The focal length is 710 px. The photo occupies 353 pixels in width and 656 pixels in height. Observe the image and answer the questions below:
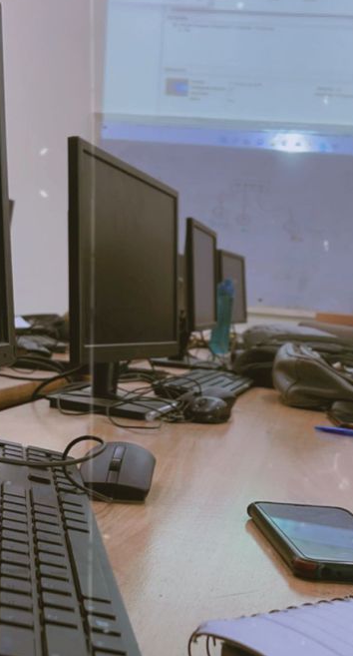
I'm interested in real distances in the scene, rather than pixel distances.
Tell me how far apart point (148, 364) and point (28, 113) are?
2.11 meters

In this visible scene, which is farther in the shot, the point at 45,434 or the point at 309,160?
the point at 309,160

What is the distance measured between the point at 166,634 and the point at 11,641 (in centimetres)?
14

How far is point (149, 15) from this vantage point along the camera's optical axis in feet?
11.6

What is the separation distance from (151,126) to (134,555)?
3.23m

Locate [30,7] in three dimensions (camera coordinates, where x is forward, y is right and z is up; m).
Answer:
(3.59, -0.72, 1.57)

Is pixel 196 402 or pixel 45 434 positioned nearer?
pixel 45 434

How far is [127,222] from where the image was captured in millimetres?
1276

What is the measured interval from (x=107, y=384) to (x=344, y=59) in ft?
8.87

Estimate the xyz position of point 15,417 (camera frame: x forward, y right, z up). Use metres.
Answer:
(1.10, -0.25, -0.14)

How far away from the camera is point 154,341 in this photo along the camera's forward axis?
1.37 metres

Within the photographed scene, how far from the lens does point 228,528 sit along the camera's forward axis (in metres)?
0.67

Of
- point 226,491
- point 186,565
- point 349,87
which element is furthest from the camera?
point 349,87

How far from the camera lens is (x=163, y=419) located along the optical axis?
122 cm

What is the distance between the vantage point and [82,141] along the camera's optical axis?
3.55 ft

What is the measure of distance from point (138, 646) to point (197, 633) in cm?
3

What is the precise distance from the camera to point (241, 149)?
357 centimetres

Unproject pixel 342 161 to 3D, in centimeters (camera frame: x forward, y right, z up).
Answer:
(351, 80, 80)

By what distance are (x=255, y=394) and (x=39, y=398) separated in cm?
64

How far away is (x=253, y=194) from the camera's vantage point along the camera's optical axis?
11.9 feet

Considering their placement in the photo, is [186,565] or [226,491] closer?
[186,565]

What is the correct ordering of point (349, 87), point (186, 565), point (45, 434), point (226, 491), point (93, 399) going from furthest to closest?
point (349, 87) > point (93, 399) > point (45, 434) > point (226, 491) > point (186, 565)

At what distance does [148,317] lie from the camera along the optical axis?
1366 millimetres
